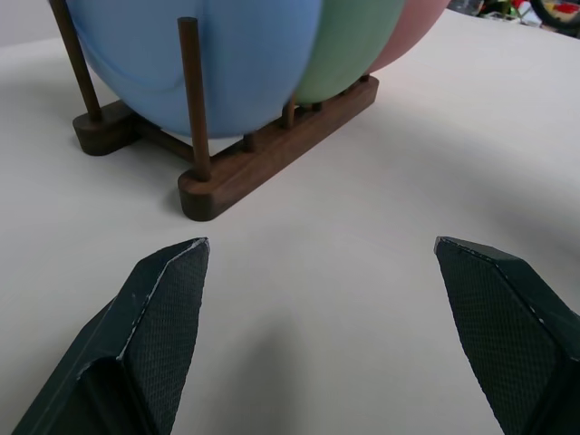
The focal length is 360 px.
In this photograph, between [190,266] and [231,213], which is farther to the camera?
[231,213]

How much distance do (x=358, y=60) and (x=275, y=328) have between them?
0.163 meters

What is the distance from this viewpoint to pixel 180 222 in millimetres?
203

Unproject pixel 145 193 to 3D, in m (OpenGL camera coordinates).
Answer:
(-0.088, 0.016, -0.218)

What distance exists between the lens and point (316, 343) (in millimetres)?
150

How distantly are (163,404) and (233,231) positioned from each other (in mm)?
137

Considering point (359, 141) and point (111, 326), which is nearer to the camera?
point (111, 326)

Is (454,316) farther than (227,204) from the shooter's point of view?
No

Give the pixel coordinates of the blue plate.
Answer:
[245,63]

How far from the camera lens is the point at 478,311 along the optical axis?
0.080m

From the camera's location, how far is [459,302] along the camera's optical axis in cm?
9.0

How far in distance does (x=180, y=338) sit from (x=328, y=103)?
0.234m

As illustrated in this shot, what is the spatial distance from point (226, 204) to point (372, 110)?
0.180 metres

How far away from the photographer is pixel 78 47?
20.4 centimetres

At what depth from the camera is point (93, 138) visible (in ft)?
0.754

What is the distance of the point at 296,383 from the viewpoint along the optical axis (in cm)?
13.6

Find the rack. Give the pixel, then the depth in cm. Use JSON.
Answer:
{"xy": [273, 149], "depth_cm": 23.2}

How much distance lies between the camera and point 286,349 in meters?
0.147

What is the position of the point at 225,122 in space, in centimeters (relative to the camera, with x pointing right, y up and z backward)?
(-3.3, 5.0, -18.3)
